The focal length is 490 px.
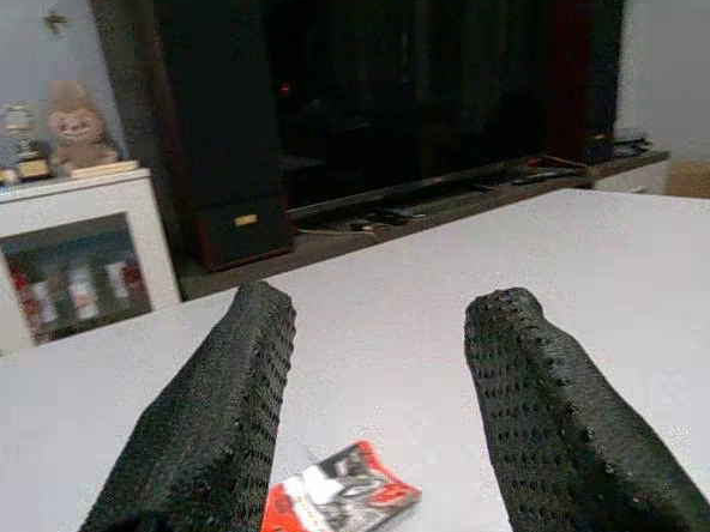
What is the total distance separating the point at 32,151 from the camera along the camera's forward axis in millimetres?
1115

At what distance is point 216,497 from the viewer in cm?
5.8

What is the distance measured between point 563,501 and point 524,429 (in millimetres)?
12

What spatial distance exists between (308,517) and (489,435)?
0.242m

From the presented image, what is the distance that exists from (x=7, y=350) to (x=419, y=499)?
38.21 inches

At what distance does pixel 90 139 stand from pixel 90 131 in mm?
20

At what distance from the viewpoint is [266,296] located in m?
0.093

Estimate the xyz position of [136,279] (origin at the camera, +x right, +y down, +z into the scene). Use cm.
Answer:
(-49.5, 3.1, 107.6)

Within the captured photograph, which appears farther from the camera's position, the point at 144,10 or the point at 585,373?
the point at 144,10

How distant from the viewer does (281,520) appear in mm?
293

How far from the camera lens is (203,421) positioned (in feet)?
0.201

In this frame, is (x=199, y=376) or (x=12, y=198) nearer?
(x=199, y=376)

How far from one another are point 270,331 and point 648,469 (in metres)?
0.057

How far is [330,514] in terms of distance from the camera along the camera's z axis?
29.9 cm

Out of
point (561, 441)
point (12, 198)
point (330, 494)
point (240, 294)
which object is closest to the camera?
point (561, 441)

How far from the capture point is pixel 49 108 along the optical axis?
3.740 feet

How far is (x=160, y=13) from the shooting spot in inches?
37.25

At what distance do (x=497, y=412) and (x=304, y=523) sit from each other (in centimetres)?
24.6

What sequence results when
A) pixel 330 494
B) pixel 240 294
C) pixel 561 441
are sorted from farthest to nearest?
pixel 330 494 → pixel 240 294 → pixel 561 441

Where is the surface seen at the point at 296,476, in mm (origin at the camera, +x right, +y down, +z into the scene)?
(-40, 140, 320)

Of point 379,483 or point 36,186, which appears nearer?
point 379,483

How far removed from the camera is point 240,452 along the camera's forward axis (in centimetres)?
6.3

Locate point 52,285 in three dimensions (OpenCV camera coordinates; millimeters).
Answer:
(-641, 42, 1002)
